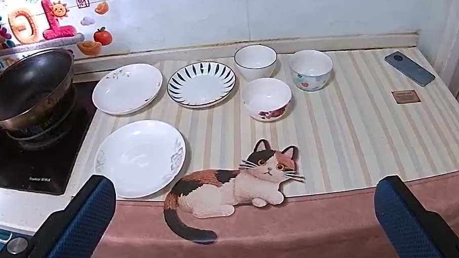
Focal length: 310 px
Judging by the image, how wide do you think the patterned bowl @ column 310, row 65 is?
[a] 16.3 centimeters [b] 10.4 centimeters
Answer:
b
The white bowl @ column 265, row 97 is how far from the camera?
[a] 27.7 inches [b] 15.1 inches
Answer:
a
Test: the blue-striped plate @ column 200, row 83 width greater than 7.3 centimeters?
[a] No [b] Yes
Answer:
b
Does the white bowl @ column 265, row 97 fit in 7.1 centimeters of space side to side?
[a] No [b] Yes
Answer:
a
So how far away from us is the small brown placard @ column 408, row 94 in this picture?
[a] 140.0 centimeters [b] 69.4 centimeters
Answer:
b
